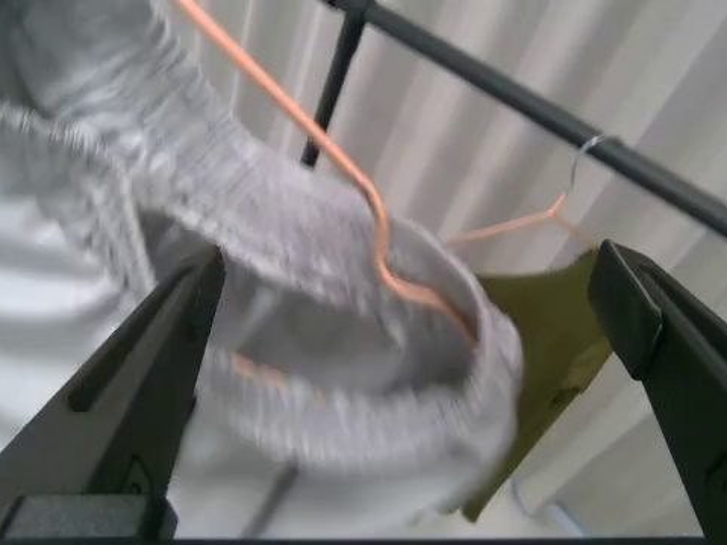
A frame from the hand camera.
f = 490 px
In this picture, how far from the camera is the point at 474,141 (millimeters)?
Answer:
1171 mm.
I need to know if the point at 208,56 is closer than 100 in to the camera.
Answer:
Yep.
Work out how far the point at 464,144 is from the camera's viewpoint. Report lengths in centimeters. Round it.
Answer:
118 cm.
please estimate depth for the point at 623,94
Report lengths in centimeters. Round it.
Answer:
94 cm.
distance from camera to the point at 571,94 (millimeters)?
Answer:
996 mm.
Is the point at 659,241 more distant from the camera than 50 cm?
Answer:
Yep.
